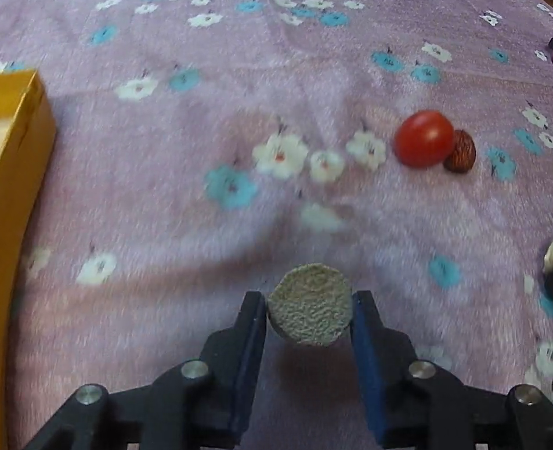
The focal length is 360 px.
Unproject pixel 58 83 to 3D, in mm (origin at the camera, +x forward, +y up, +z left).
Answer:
(200, 94, 153)

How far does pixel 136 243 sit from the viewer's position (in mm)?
149

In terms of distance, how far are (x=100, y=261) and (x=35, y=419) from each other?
7.8 centimetres

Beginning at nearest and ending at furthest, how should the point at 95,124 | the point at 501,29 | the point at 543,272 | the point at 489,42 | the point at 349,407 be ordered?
the point at 349,407, the point at 543,272, the point at 95,124, the point at 489,42, the point at 501,29

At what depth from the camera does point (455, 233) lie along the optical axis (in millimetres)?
159

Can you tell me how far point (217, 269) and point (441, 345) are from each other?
0.099 metres

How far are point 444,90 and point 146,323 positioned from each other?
23.0 cm

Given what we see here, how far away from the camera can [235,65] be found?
21.0cm

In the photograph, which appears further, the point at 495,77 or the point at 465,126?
the point at 495,77

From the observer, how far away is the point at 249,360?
88mm

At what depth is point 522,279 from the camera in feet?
0.486

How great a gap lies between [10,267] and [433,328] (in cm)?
18.7

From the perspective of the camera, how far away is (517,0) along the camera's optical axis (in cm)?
35.6

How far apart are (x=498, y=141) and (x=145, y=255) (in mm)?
215

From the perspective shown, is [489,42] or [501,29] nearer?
[489,42]

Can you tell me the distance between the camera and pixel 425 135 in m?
0.161

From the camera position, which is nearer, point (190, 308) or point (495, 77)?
point (190, 308)

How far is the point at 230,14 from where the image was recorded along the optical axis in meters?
0.247

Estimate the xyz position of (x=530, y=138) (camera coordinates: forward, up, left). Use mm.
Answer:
(201, 60, -180)

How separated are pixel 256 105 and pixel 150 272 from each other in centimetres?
10.7

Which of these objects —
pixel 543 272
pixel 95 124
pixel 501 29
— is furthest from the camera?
pixel 501 29

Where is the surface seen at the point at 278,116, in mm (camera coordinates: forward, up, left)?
(188, 59, -1)

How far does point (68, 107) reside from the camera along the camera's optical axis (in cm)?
18.9
